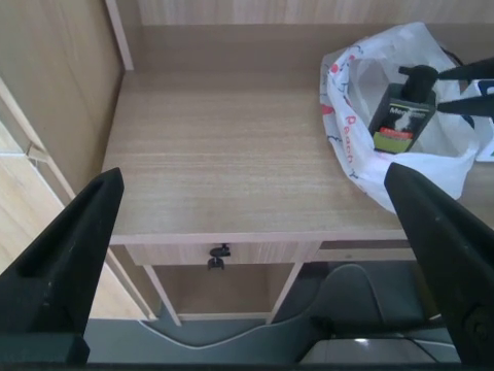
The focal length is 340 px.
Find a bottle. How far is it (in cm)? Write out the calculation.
Pixel: (404, 112)
Opposite edges: (382, 98), (428, 121)
Apparent span = √((428 - 382)² + (121 - 98)²) = 51 px
Physical span ≈ 6.5 cm
Depth = focal length · physical span / apparent span = 340 · 6.5 / 51 = 43.3 cm
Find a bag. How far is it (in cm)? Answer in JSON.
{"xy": [359, 72], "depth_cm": 57.4}
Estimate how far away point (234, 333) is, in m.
1.000
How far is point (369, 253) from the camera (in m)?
0.526
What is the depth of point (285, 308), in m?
1.040
